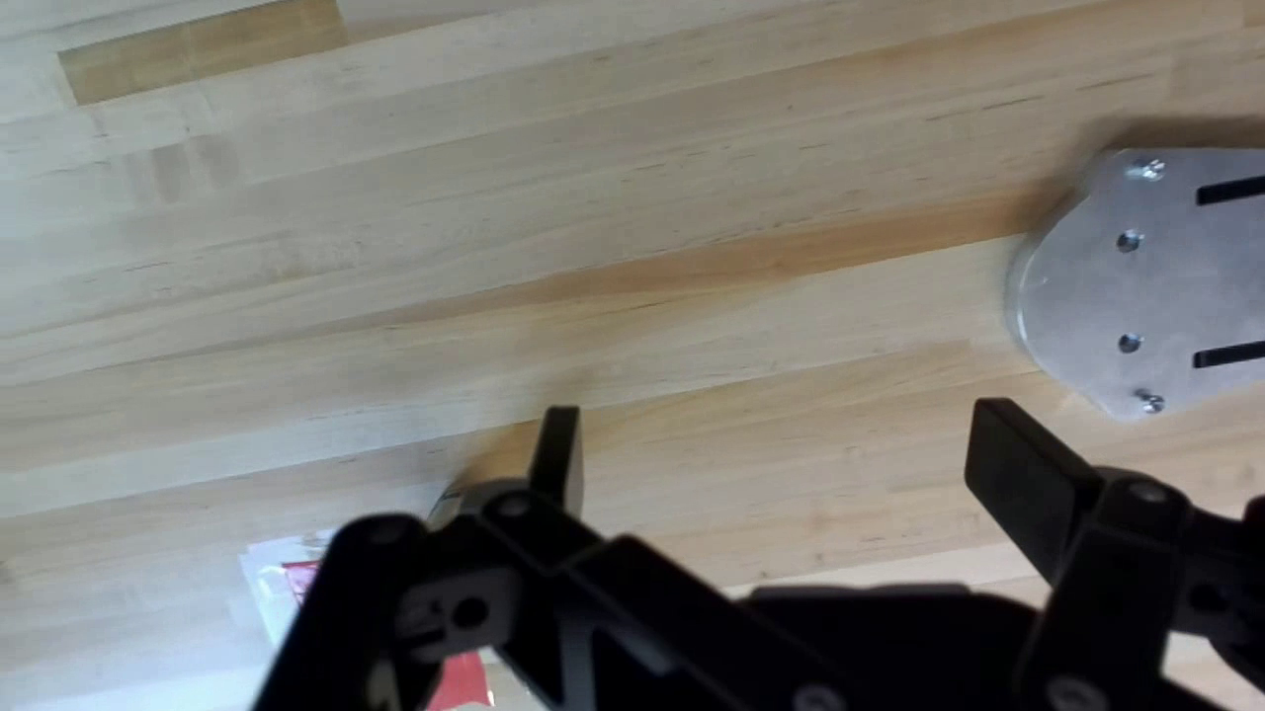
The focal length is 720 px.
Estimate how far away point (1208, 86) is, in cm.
45.6
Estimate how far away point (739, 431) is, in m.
0.529
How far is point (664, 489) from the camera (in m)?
0.544
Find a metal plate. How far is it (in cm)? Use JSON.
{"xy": [1143, 268], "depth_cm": 47.1}
